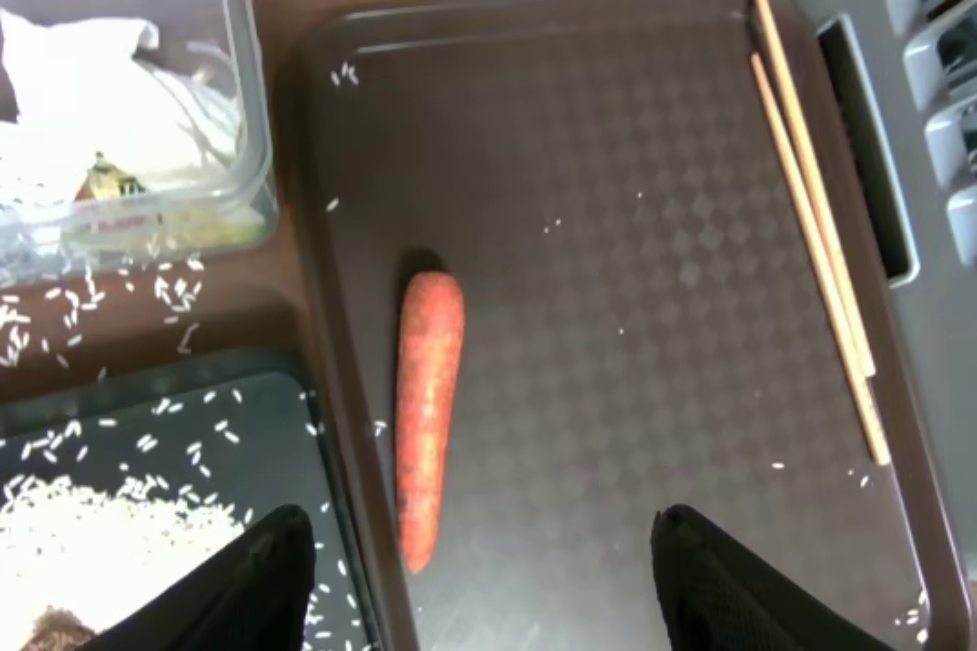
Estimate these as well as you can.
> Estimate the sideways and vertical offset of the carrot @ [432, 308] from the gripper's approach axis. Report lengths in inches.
0.9 to the left, then 1.4 down
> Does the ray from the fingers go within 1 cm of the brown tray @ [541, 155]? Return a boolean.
false
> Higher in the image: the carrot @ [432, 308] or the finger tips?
the carrot @ [432, 308]
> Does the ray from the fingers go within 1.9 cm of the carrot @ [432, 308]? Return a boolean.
false
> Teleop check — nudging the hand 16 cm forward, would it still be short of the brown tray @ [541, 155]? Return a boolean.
true
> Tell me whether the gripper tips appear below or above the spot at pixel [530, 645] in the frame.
above
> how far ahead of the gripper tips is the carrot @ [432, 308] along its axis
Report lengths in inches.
6.6
